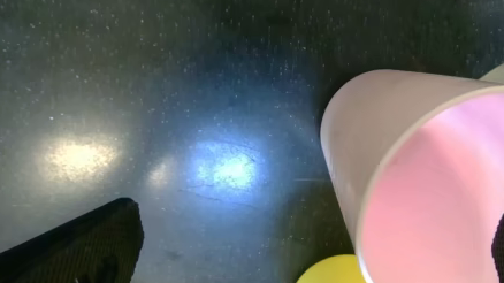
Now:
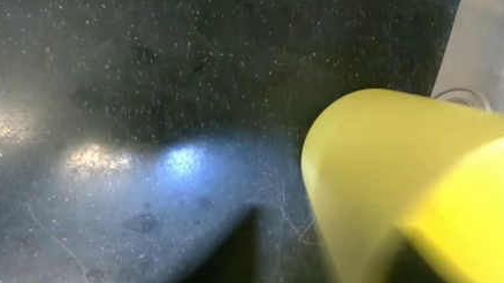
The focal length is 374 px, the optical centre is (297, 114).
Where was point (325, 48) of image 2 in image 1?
[293, 234]
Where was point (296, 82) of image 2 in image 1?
[273, 259]
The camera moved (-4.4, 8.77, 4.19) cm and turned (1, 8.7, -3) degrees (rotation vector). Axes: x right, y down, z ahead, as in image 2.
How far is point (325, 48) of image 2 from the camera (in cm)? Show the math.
Match in image 1: (293, 234)
Lens distortion: small
With the camera's turn undone = (293, 234) rotated by (-1, -8.7, 3) degrees = (229, 241)
Shift in y = 241 - 48 = 193 px
Pixels from centre = 241 - 114 = 127 px
Depth = (focal length * move down - pixels from centre * move ahead) / shift = (374 * 8.77 - 127 * 4.19) / 193 = (3279.98 - 532.13) / 193 = 2747.85 / 193 = 14.2 cm
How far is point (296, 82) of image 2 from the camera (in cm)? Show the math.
Match in image 1: (273, 259)
Lens distortion: small
With the camera's turn undone = (273, 259) rotated by (-1, -8.7, 3) degrees = (207, 267)
Shift in y = 267 - 82 = 185 px
Pixels from centre = 267 - 114 = 153 px
Depth = (focal length * move down - pixels from centre * move ahead) / shift = (374 * 8.77 - 153 * 4.19) / 185 = (3279.98 - 641.07) / 185 = 2638.91 / 185 = 14.3 cm
